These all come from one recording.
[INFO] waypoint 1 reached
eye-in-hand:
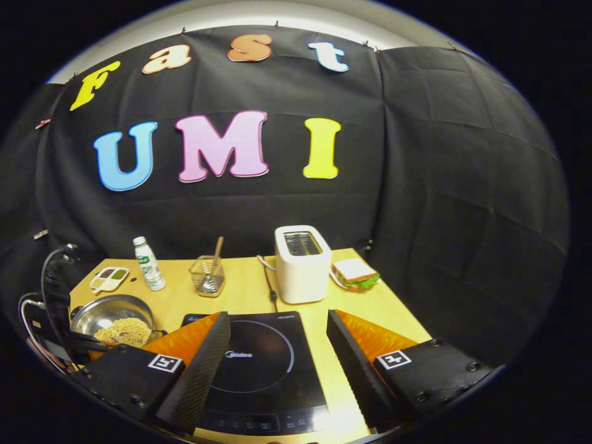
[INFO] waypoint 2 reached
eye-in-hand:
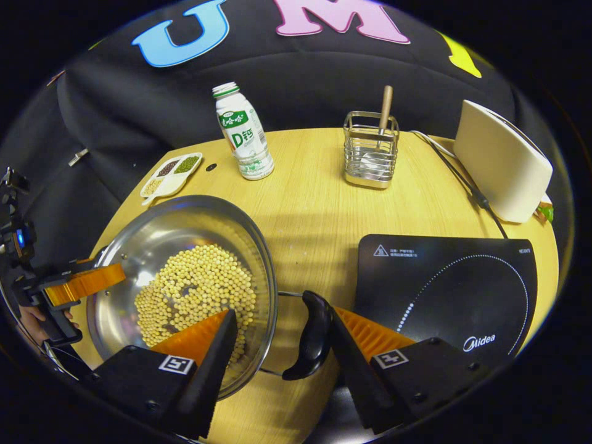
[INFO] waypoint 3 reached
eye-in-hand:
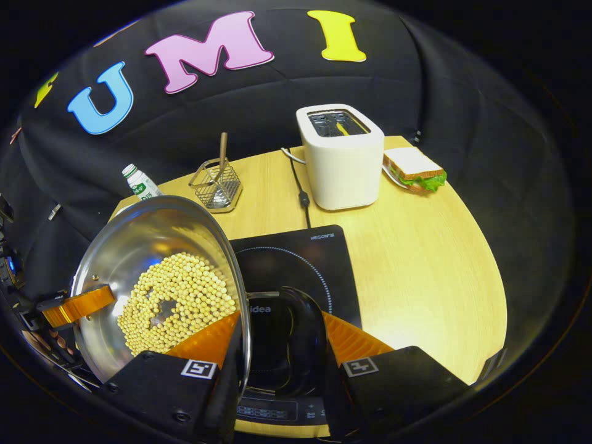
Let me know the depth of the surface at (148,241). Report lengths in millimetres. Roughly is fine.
195 mm.
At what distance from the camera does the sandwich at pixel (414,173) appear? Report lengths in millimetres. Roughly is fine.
333 mm.
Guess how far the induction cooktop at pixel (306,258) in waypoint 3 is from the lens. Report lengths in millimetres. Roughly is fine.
267 mm.
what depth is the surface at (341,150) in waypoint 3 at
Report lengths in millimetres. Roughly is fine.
256 mm.
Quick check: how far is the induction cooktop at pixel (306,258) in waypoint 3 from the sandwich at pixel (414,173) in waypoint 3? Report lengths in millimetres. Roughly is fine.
286 mm.
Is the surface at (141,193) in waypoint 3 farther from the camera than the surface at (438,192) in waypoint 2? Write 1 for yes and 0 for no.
1
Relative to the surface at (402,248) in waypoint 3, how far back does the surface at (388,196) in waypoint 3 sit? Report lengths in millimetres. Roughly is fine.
77 mm.
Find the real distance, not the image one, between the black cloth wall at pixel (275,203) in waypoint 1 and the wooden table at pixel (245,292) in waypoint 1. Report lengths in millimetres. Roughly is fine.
449 mm.
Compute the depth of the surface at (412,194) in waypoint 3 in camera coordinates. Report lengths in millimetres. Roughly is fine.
362 mm.
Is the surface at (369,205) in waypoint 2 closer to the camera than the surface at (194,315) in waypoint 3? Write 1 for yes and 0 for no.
0
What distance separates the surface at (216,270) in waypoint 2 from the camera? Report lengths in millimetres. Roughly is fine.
211 mm.
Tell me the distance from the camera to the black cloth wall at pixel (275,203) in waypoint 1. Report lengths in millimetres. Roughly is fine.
839 mm.
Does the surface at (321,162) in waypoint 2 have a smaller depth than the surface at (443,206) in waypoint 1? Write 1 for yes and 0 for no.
1
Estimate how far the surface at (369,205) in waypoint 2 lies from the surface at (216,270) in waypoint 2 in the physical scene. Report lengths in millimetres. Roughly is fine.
225 mm.
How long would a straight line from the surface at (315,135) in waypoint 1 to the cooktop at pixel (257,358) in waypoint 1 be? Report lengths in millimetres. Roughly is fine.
873 mm.
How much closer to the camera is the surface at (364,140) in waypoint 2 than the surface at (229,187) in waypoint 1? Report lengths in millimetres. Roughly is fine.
507 mm.
